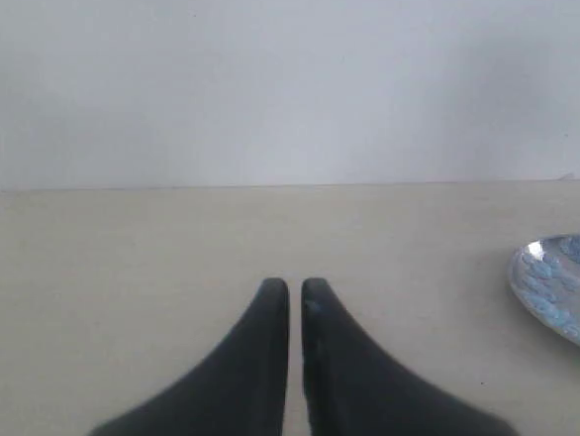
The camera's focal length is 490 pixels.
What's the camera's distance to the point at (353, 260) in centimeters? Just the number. 51.0
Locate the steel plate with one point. (568, 293)
